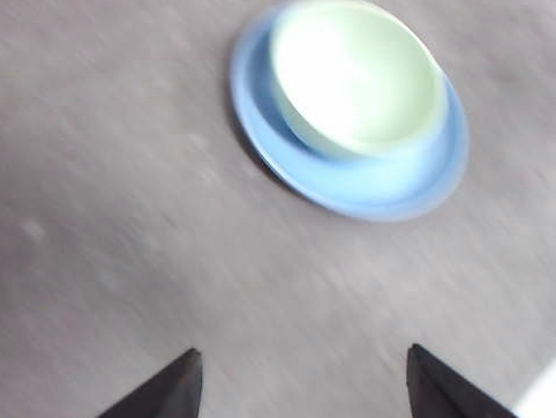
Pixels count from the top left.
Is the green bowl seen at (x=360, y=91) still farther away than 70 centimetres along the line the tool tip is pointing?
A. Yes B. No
B
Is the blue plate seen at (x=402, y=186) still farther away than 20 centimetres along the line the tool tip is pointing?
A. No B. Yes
B
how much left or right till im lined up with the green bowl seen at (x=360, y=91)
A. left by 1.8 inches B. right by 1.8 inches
B
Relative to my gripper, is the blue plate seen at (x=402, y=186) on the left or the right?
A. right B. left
A
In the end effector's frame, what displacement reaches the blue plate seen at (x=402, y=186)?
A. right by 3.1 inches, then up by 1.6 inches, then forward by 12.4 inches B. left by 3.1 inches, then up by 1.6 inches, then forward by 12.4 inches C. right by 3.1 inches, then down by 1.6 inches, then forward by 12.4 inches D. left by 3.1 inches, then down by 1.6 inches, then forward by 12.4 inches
C
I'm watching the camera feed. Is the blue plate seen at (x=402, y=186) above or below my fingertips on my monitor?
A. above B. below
A
